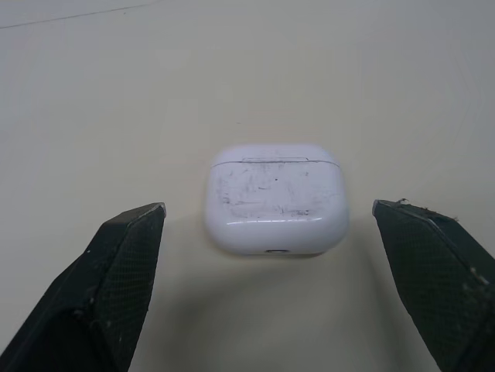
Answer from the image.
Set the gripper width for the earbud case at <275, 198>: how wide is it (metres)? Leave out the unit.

0.048

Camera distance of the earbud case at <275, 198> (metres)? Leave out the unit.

0.099

